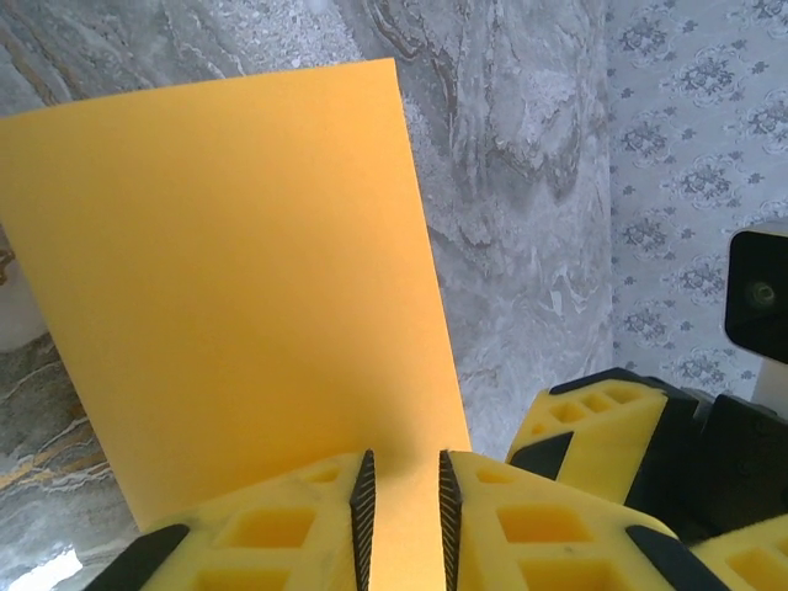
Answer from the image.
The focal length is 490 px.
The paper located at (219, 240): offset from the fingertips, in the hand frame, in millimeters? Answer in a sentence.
Travel 31 mm to the left, 46 mm up and 6 mm forward.
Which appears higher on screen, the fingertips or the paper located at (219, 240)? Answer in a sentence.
In the picture, the paper located at (219, 240) appears higher than the fingertips.
